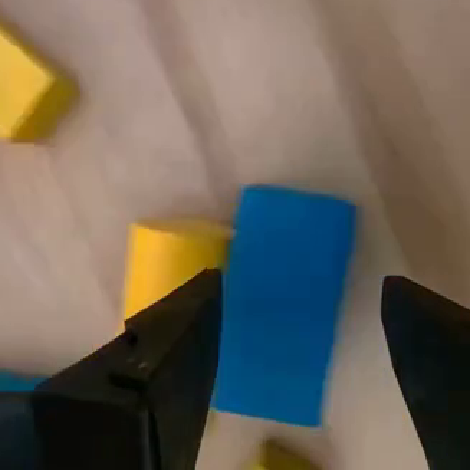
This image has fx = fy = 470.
Tell me: left or right, which way does the long yellow block located at (x=176, y=247) have to move in this photo to be in line with the gripper?
a) left
b) right
Answer: b) right
Pretend the robot grabs the blue block located at (x=291, y=246) and brings it to the long yellow block located at (x=176, y=247). Does the gripper carry it left or right in the frame?
a) left
b) right
Answer: a) left
